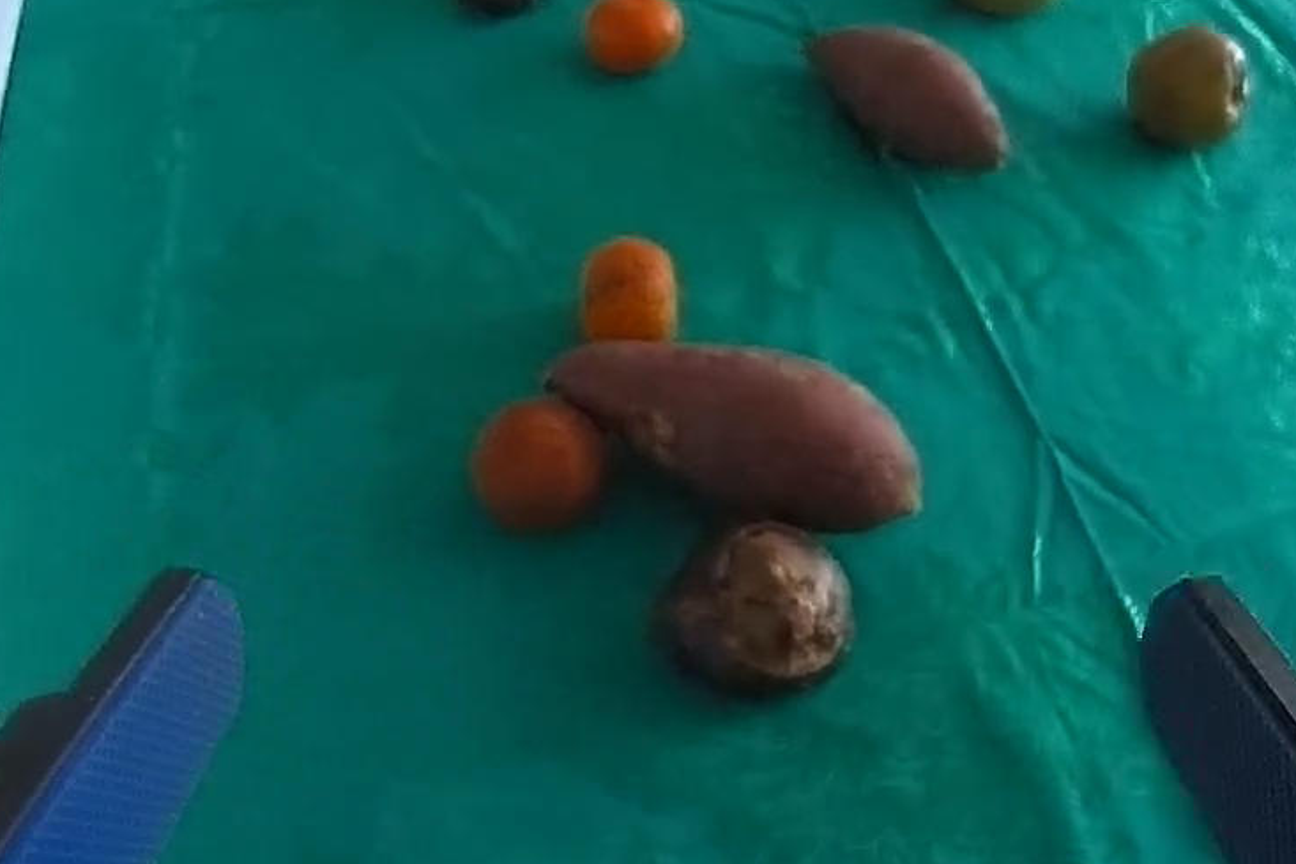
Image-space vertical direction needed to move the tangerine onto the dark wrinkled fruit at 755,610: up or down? down
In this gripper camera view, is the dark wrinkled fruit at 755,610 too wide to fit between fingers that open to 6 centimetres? No.
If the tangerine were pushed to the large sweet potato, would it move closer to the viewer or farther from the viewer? closer
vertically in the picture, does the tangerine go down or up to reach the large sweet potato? down
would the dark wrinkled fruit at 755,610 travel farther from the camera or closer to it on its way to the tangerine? farther
